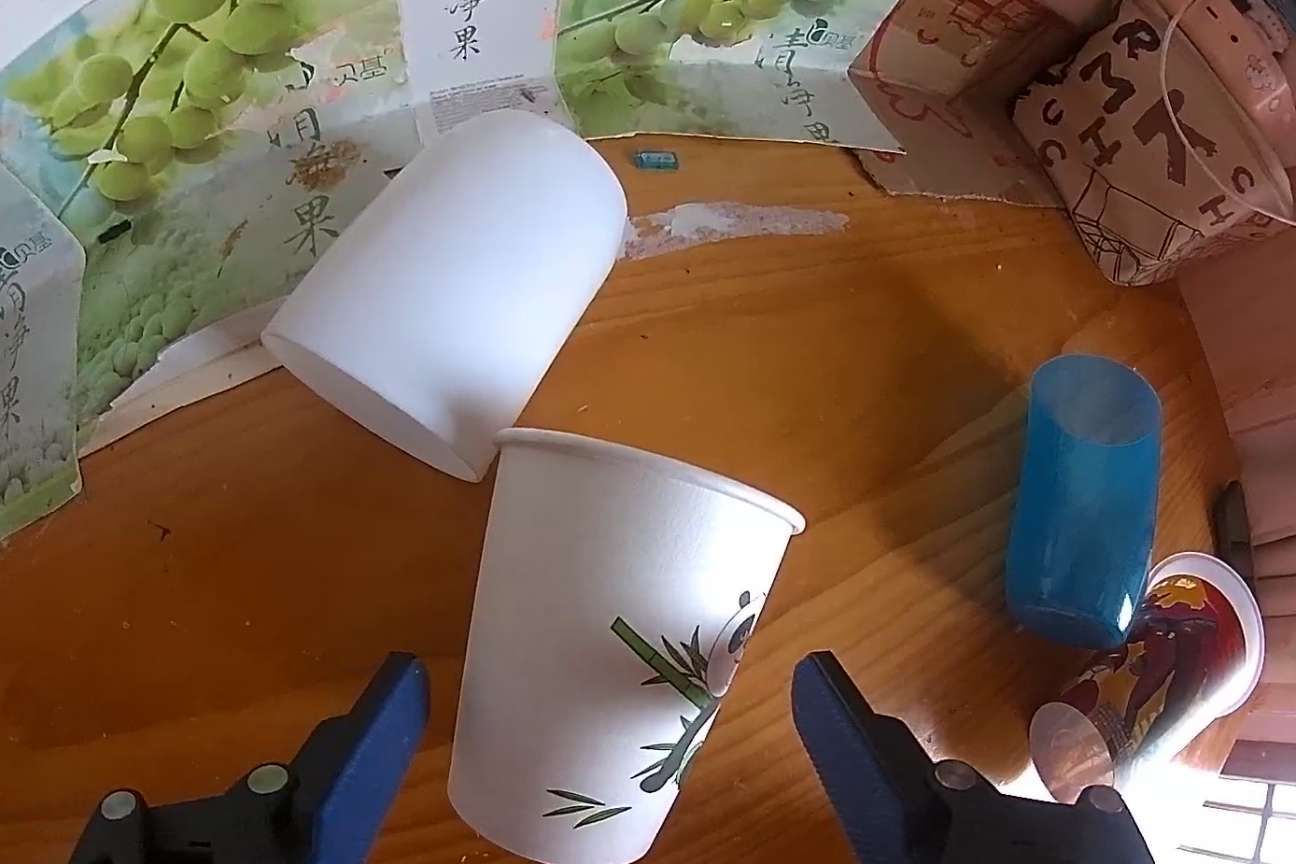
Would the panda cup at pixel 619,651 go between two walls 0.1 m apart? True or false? True
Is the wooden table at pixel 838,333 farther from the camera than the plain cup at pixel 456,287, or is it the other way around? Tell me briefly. It's the wooden table.
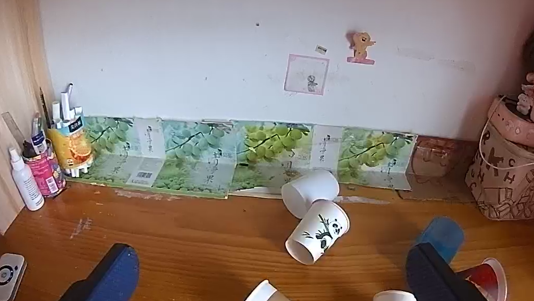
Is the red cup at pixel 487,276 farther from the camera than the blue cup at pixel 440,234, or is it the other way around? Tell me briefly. It's the blue cup.
